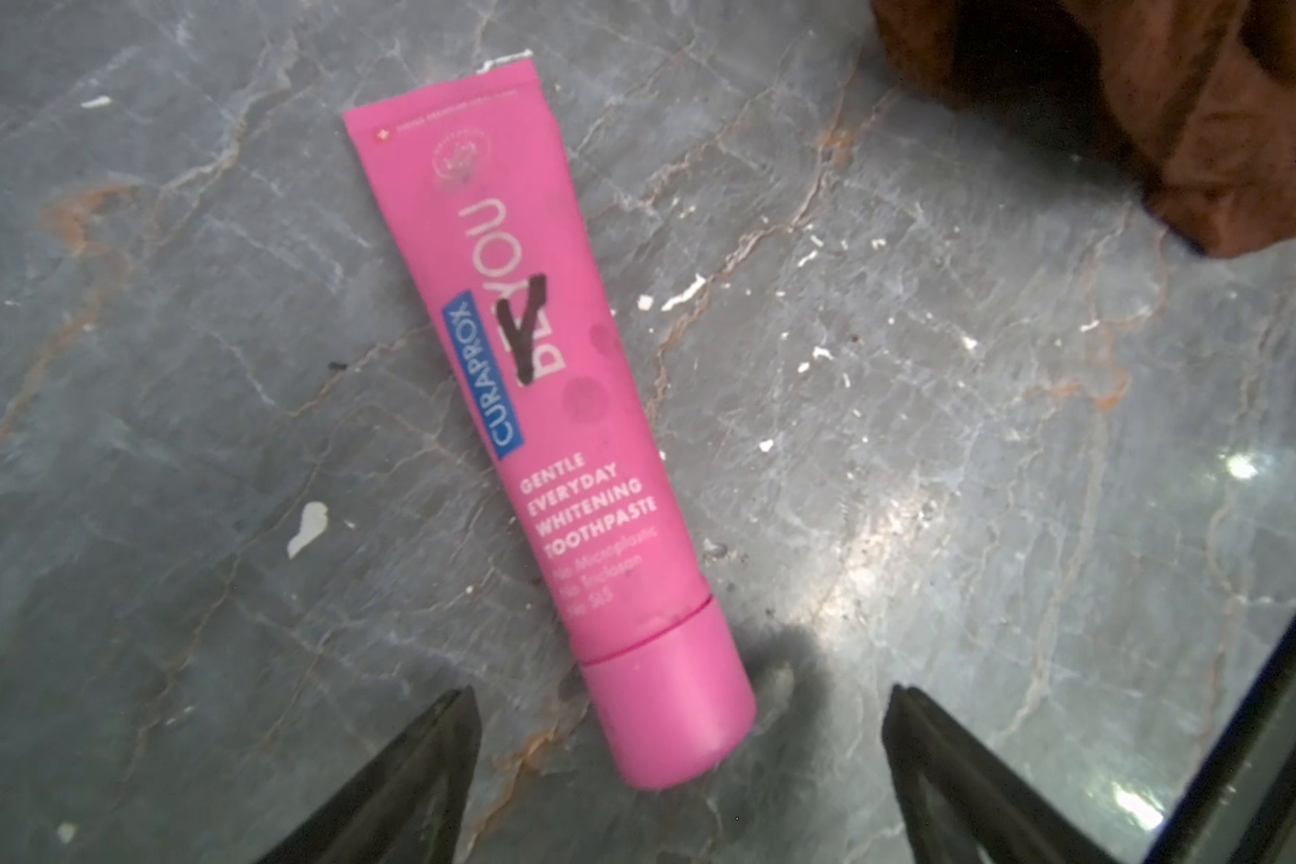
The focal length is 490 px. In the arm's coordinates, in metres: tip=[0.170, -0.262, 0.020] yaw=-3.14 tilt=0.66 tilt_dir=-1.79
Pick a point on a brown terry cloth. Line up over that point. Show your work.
Brown terry cloth: at (1238, 85)
Where the gripper would land: (679, 709)
Gap right in the image ≈ 0.120 m
Gap up in the image ≈ 0.122 m
Image right, in the arm's axes = (cos(yaw), sin(yaw)) = (cos(-3.14), sin(-3.14)) = (-1.000, -0.002)
Image up, in the arm's axes = (-sin(yaw), cos(yaw)) = (0.002, -1.000)
Move = gap right × image right + gap up × image up = 0.120 × (-1.000, -0.002) + 0.122 × (0.002, -1.000) = (-0.120, -0.122) m
Goal = tip + move = (0.170, -0.262) + (-0.120, -0.122) = (0.050, -0.384) m
Distance to move = √((-0.120)² + (-0.122)²) = 0.171 m
Already lined up (within 0.02 m)? 0.171 ≥ 0.02, so no
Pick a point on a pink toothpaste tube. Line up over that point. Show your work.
Pink toothpaste tube: at (460, 148)
Where the gripper would land: (679, 709)
Gap right in the image ≈ -0.047 m
Gap up in the image ≈ 0.106 m
Image right, in the arm's axes = (cos(yaw), sin(yaw)) = (cos(-3.14), sin(-3.14)) = (-1.000, -0.002)
Image up, in the arm's axes = (-sin(yaw), cos(yaw)) = (0.002, -1.000)
Move = gap right × image right + gap up × image up = -0.047 × (-1.000, -0.002) + 0.106 × (0.002, -1.000) = (0.047, -0.106) m
Goal = tip + move = (0.170, -0.262) + (0.047, -0.106) = (0.217, -0.368) m
Distance to move = √(0.047² + (-0.106)²) = 0.116 m
Already lined up (within 0.02 m)? 0.116 ≥ 0.02, so no
